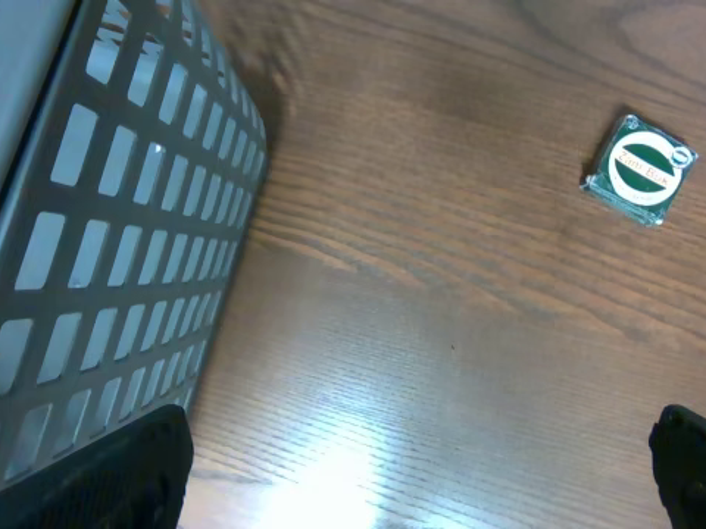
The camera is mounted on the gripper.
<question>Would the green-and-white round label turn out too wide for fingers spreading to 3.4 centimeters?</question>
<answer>yes</answer>
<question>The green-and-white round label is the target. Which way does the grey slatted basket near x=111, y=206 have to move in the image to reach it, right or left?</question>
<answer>right</answer>
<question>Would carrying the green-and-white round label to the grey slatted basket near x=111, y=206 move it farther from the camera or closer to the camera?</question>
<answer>closer</answer>
